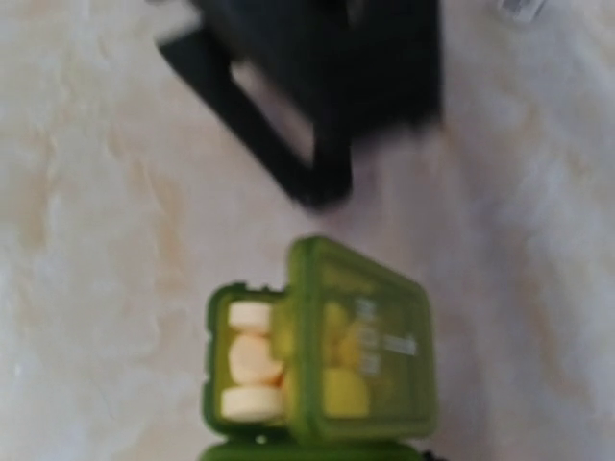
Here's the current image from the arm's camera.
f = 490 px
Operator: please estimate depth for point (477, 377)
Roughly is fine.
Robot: That's 0.17 metres.
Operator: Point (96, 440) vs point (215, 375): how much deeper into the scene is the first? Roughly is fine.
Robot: 0.05 metres.
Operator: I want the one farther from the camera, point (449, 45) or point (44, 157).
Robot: point (449, 45)
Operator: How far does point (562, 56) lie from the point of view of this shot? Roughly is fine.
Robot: I'd estimate 0.27 metres.
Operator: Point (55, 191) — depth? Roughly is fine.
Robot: Roughly 0.17 metres from the viewpoint.
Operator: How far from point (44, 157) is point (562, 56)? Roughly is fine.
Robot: Approximately 0.29 metres.
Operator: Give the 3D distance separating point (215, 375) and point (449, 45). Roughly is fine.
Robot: Roughly 0.23 metres in a straight line.
